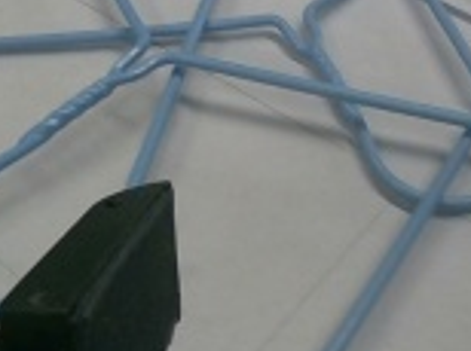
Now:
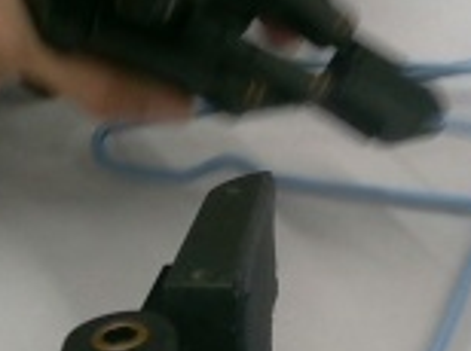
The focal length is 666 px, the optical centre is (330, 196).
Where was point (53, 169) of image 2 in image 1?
out of view
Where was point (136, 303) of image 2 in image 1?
out of view
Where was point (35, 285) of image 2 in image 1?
out of view
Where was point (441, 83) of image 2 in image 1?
out of view
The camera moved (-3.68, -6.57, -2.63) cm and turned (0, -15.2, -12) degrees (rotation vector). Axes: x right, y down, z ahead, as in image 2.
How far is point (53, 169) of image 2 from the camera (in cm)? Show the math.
Same point in image 1: out of view, so can't triangulate
Depth by eye ≈ 30.3 cm
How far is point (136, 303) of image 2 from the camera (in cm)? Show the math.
Same point in image 1: out of view, so can't triangulate
Depth by eye ≈ 25.7 cm
